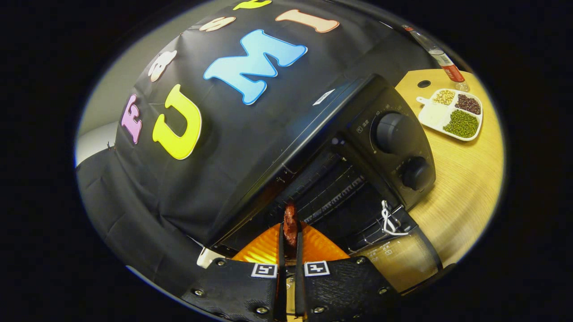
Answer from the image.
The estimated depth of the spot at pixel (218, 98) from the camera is 0.426 metres.
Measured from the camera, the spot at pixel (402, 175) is 0.110 metres away.
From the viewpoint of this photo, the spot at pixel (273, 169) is 0.107 metres away.
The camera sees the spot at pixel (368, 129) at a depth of 0.092 metres.
